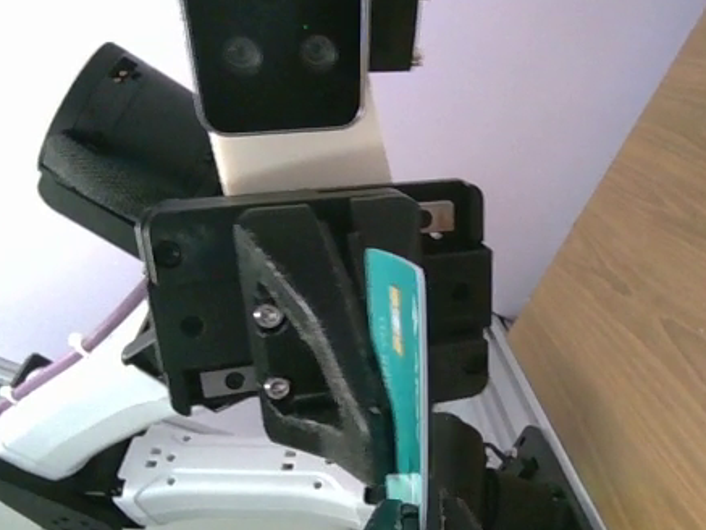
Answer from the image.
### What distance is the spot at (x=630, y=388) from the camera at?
The camera is 44.8 cm from the spot at (x=630, y=388).

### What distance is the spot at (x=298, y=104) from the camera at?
The camera is 16.9 cm from the spot at (x=298, y=104).

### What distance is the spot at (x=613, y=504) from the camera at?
The camera is 41.5 cm from the spot at (x=613, y=504).

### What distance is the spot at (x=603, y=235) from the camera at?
The camera is 57.6 cm from the spot at (x=603, y=235).

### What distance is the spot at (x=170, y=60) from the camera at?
The camera is 57.1 cm from the spot at (x=170, y=60).

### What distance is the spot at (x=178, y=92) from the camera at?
The camera is 24.7 cm from the spot at (x=178, y=92).

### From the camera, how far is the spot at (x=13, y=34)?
56.7 cm from the camera.

